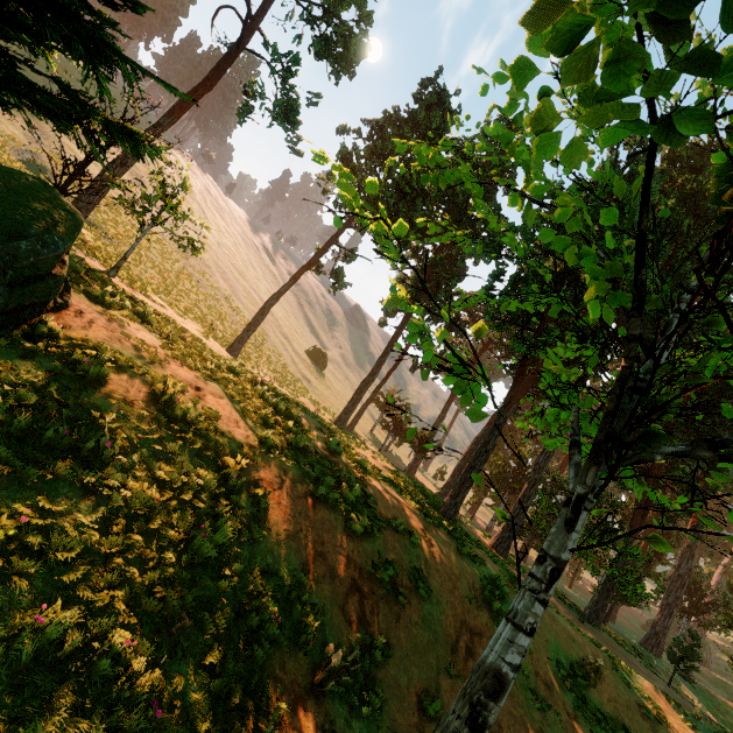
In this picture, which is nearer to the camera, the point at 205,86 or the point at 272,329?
the point at 205,86

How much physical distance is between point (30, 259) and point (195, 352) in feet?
20.3

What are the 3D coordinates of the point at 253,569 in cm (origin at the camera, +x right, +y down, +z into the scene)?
(-204, 367, 674)

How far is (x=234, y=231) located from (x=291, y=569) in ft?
267

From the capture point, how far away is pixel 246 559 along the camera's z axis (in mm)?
6614

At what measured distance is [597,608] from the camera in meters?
23.3

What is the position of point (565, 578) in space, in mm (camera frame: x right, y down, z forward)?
(30206, 32154, 56384)

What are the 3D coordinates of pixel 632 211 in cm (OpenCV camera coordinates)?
(219, -128, 307)

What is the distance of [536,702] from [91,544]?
1242 cm

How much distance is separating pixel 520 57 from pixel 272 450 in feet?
29.2

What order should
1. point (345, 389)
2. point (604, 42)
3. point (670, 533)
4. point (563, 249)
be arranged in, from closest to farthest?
1. point (604, 42)
2. point (563, 249)
3. point (670, 533)
4. point (345, 389)

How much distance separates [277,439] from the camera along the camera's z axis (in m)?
10.1

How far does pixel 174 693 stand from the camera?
4481 millimetres

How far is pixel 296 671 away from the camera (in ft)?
20.8

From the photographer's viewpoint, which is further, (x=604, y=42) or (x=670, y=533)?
(x=670, y=533)

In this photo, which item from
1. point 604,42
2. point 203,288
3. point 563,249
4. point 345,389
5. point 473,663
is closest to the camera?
point 604,42

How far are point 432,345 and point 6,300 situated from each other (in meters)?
7.11

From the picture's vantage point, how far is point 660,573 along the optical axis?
41553 mm

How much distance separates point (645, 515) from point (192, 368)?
31.8 meters

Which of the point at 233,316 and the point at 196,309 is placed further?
the point at 233,316

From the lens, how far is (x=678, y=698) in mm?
19172

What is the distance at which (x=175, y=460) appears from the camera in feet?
22.3

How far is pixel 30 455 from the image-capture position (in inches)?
197
